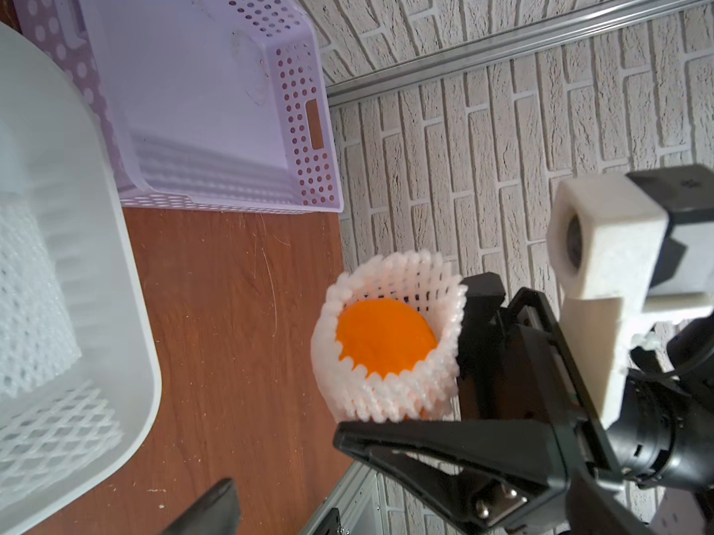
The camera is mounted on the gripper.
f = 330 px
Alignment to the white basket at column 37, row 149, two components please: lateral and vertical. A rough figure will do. left 24cm; up 7cm
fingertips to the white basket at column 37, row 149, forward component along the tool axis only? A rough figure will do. ~17cm
